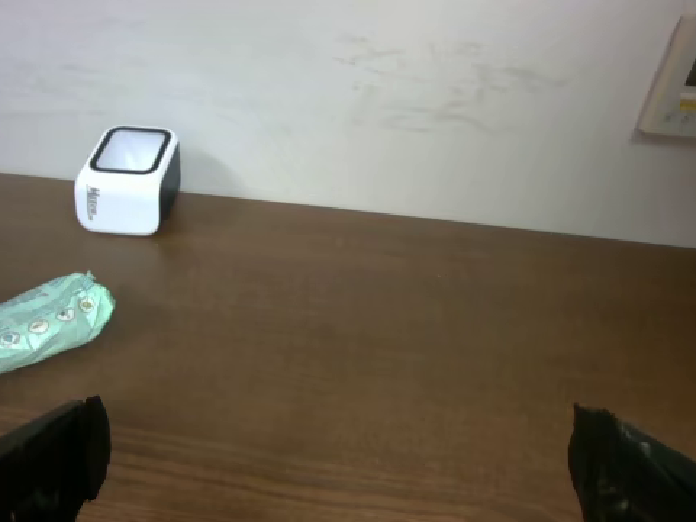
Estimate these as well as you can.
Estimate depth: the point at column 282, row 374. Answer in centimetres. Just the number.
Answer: 34.9
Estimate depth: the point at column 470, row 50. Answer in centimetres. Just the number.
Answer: 54.3
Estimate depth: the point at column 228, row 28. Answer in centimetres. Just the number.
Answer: 53.7
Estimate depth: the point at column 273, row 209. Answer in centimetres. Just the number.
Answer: 60.9
